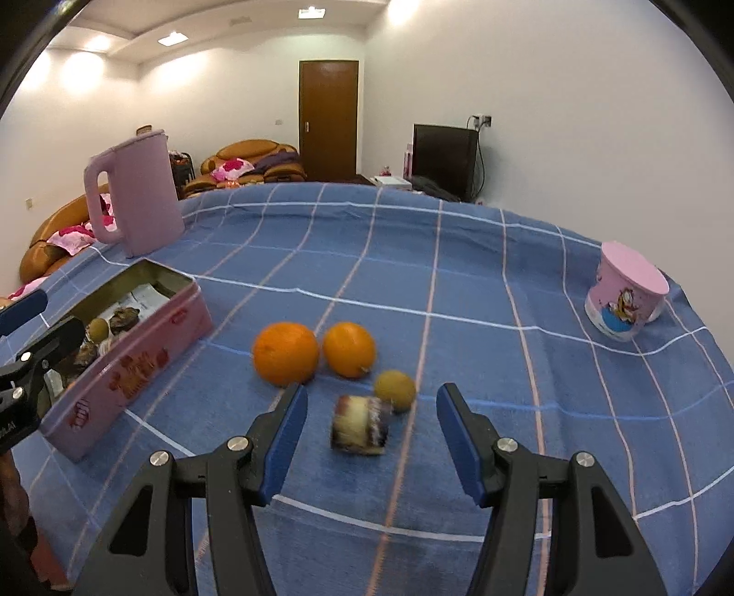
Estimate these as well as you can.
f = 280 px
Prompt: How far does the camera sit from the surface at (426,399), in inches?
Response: 7.1 in.

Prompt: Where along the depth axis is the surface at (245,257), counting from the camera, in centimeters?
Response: 33.8 cm.

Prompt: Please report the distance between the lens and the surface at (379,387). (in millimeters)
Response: 170 mm.

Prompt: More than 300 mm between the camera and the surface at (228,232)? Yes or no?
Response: Yes.

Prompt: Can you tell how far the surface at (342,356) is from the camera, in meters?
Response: 0.184 m.

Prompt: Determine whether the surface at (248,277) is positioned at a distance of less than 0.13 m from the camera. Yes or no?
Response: No.

